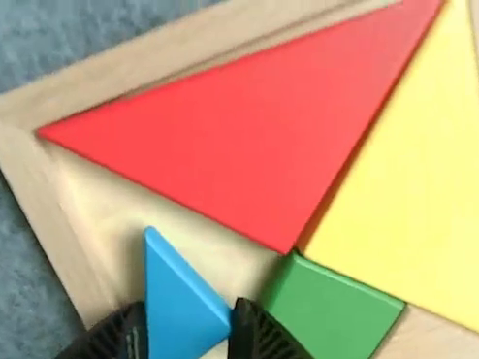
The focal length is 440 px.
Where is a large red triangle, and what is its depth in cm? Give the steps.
Location: (254, 136)
Opposite edges: (237, 60), (298, 235)
Size in pixels = √((298 − 237)² + (235 − 60)²) = 185 px
Real size ≈ 4.4 cm
Distance = focal length × real size / size in pixels = 440 × 4.4 / 185 = 10.5 cm
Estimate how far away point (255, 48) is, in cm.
9.8
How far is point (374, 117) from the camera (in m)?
0.102
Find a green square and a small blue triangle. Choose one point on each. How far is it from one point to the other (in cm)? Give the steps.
Green square: pixel (327, 315), depth ≈ 11.9 cm
Small blue triangle: pixel (175, 311), depth ≈ 11.2 cm
Gap in the image plane ≈ 4.1 cm
Depth gap = 11.9 − 11.2 = 0.7 cm
Straight-line distance = √(gap in the image plane² + depth gap²) = √(4.1² + 0.7²) = 4.2 cm
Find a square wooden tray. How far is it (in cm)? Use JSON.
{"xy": [41, 208], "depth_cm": 10.8}
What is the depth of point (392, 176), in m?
0.106
